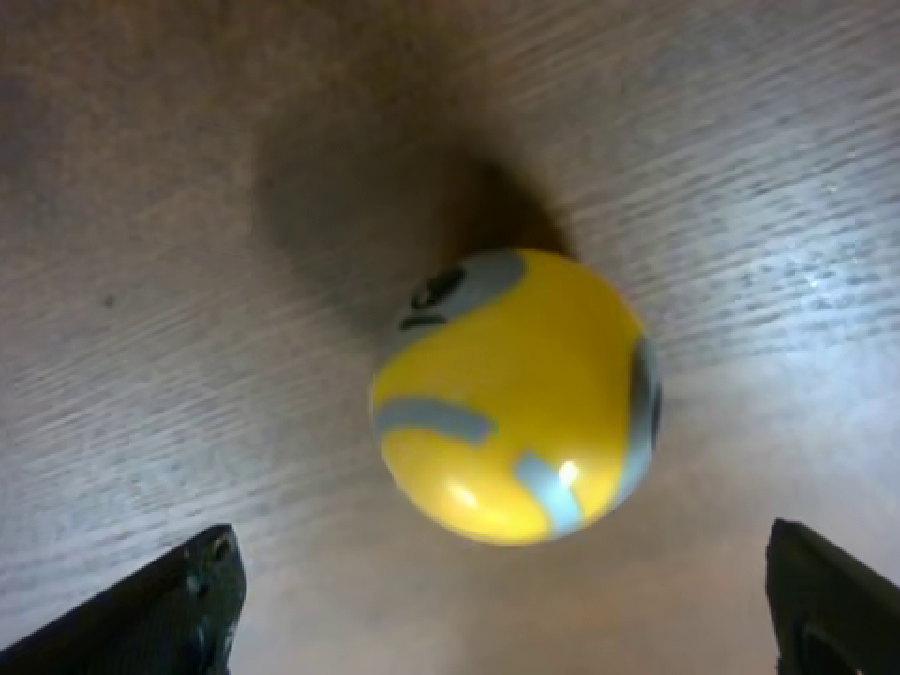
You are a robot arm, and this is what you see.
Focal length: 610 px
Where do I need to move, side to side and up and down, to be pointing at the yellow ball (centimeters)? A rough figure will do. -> 0 cm right, 2 cm up
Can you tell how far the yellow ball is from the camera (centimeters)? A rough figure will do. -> 10 cm
